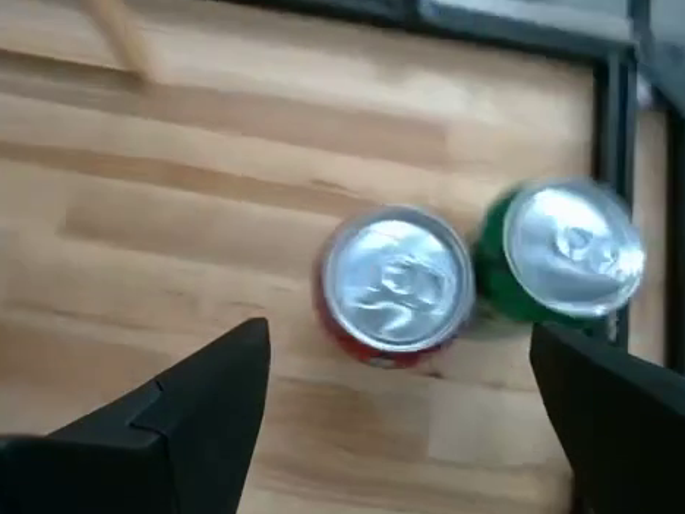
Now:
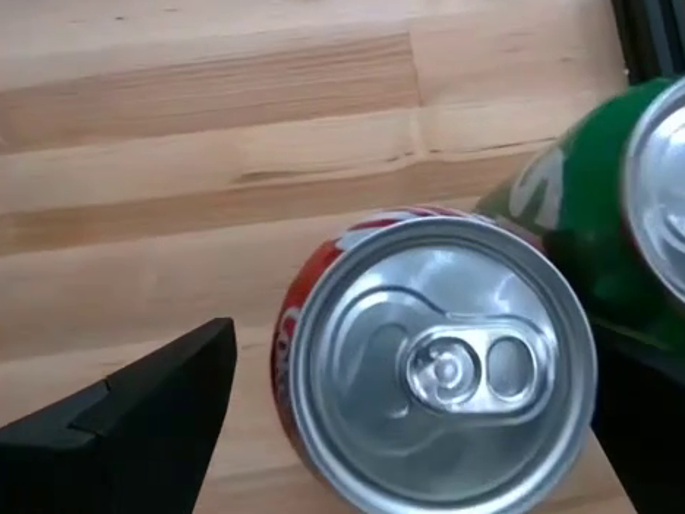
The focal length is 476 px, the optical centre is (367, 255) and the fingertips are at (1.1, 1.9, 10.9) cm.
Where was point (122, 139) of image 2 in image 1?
[246, 136]
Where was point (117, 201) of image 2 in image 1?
[230, 172]
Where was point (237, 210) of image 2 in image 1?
[301, 200]
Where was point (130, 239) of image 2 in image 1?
[230, 198]
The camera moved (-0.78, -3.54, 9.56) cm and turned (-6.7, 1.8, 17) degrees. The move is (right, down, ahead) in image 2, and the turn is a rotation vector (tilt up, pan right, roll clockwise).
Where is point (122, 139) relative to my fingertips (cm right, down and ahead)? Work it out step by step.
Match in image 1: (246, 136)
Lens distortion: small
Without the rotation = (246, 136) rotated by (6.7, -1.8, -17) degrees = (187, 119)
Parallax in x = 187 − 122 = 65 px
Pixels from centre = 187 − 367 = -180 px
Depth = (focal length × move right − pixels from centre × move ahead) / parallax = (476 × (-0.78) − (-180) × 9.56) / 65 = (-371.28 − (-1720.8)) / 65 = 1349.52 / 65 = 20.8 cm
Right of the camera = (x − centre x) × depth / focal length = (122 − 367) × 20.8 / 476 = -10.7 cm
Down from the camera = (y − centre y) × depth / focal length = (139 − 255) × 20.8 / 476 = -5.1 cm
Offset = (right, down, depth) − fingertips = (-10.7, -5.1, 20.8) − (1.1, 1.9, 10.9) = (-11.8, -7.0, 9.9) cm
Would the fingertips close on that exact spot? no
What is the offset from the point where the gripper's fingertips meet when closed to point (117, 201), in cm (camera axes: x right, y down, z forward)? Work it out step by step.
Match in image 1: (230, 172)
Lens distortion: small
Without the rotation = (230, 172) rotated by (6.7, -1.8, -17) degrees = (183, 161)
Parallax in x = 183 − 117 = 66 px
Pixels from centre = 183 − 367 = -184 px
Depth = (focal length × move right − pixels from centre × move ahead) / parallax = (476 × (-0.78) − (-184) × 9.56) / 66 = (-371.28 − (-1759.04)) / 66 = 1387.76 / 66 = 21.0 cm
Right of the camera = (x − centre x) × depth / focal length = (117 − 367) × 21.0 / 476 = -11.0 cm
Down from the camera = (y − centre y) × depth / focal length = (201 − 255) × 21.0 / 476 = -2.4 cm
Offset = (right, down, depth) − fingertips = (-11.0, -2.4, 21.0) − (1.1, 1.9, 10.9) = (-12.1, -4.3, 10.1) cm
Would the fingertips close on that exact spot? no
